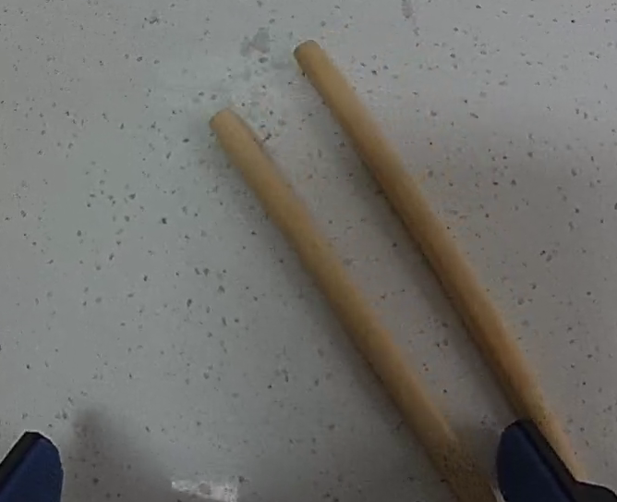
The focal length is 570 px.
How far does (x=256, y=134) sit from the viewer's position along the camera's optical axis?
138 mm

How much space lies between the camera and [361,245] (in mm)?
129

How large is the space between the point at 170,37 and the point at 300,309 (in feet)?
0.274

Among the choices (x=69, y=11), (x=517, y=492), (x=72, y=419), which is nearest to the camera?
(x=517, y=492)

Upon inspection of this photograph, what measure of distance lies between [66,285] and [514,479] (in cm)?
11.1

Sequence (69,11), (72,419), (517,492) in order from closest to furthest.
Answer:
(517,492) → (72,419) → (69,11)

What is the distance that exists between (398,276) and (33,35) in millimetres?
129

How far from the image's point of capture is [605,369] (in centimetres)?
11.9

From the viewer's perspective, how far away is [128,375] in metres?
0.125

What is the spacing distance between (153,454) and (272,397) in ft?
0.101

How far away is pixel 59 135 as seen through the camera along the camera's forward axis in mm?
141

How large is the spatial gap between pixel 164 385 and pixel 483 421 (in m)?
0.072

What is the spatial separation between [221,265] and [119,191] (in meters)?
0.033

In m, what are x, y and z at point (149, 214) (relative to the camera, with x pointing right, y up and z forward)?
(-0.039, 0.009, 0.134)

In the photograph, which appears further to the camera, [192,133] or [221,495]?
[192,133]

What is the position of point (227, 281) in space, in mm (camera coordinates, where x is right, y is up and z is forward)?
(-18, -7, 129)

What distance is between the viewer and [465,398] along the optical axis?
4.70 inches

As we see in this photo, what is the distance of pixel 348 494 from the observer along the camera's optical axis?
0.380 ft

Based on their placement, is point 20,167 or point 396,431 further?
point 20,167

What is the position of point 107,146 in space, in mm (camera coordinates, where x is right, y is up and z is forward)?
(-52, 28, 139)

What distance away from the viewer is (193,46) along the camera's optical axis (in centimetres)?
14.5

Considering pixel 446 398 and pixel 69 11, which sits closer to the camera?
pixel 446 398

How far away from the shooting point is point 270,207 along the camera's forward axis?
0.436 feet
